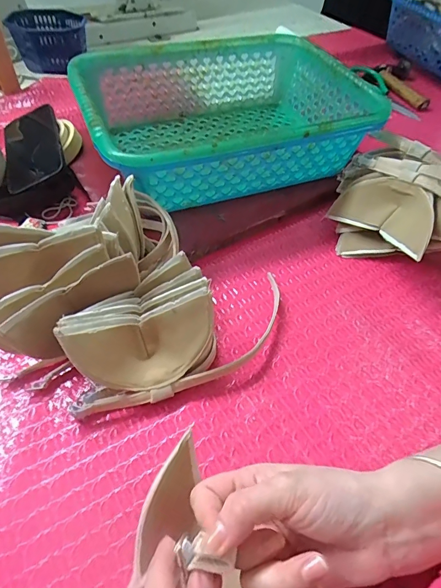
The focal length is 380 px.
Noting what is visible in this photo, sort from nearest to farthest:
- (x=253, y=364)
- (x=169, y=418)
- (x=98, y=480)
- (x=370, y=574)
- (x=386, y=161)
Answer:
(x=370, y=574)
(x=98, y=480)
(x=169, y=418)
(x=253, y=364)
(x=386, y=161)

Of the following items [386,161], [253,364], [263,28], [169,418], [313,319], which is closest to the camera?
[169,418]

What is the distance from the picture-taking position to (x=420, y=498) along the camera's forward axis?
0.204m

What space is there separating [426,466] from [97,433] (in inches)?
9.68

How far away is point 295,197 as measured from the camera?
543 millimetres

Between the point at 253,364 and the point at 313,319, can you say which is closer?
the point at 253,364

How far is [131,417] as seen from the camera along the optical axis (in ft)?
1.099

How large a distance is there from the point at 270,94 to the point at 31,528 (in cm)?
66.4

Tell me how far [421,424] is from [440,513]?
0.146m

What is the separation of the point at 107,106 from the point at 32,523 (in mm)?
519

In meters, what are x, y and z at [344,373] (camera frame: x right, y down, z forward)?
(0.121, 0.077, 0.375)

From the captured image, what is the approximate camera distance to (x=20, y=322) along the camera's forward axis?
0.302 metres

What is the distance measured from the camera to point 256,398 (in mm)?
353

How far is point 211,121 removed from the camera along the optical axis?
0.609m

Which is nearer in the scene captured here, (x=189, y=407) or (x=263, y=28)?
(x=189, y=407)

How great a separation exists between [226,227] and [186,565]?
1.202ft

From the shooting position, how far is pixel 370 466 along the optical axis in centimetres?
31.8

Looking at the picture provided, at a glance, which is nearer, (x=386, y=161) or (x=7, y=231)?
(x=7, y=231)

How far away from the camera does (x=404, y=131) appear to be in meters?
0.754

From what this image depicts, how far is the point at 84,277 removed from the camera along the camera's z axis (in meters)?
0.335

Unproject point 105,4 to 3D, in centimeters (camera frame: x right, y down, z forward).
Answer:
(-27.0, -68.0, 90.3)

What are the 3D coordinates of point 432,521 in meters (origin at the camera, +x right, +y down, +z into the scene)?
(0.112, 0.120, 0.203)

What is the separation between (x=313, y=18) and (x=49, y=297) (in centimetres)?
100.6
